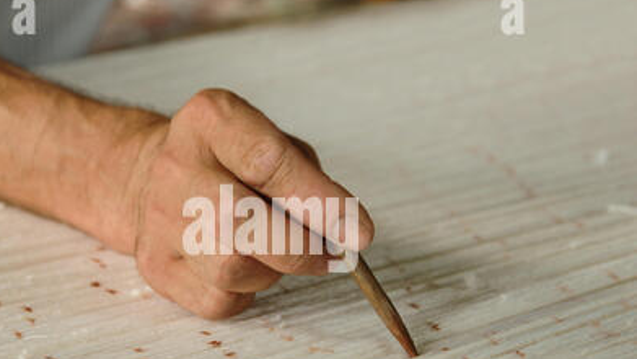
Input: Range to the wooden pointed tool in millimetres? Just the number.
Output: 645
